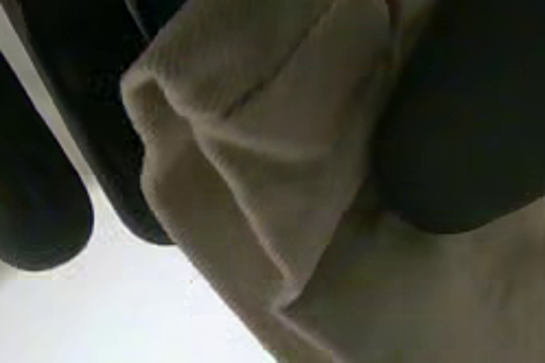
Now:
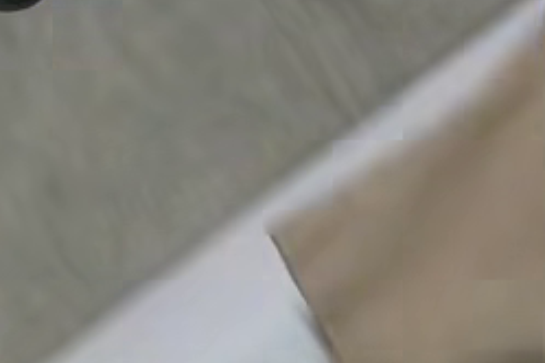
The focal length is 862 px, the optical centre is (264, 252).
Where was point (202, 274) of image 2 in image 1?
out of view
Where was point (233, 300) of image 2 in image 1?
[7, 354]
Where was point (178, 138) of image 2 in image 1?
out of view
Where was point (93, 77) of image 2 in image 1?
out of view
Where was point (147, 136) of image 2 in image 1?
out of view
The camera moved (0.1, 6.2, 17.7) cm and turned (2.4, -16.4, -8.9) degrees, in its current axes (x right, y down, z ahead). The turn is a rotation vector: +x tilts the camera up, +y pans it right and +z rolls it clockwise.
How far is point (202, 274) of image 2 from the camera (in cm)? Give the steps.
Match in image 1: out of view, so can't triangulate
Depth by eye ≈ 57.8 cm
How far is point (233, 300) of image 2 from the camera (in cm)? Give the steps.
Match in image 1: (7, 354)
Lens distortion: small
With the camera's turn undone = (7, 354) rotated by (-2.4, 16.4, 8.9) degrees = (245, 365)
Disparity in y = 365 - 300 = 65 px
Pixels from centre = 365 - 252 = 113 px
Depth = (focal length × move down - pixels from centre × move ahead) / disparity = (862 × 6.2 - 113 × 17.7) / 65 = (5344.4 - 2000.1) / 65 = 3344.3 / 65 = 51.5 cm
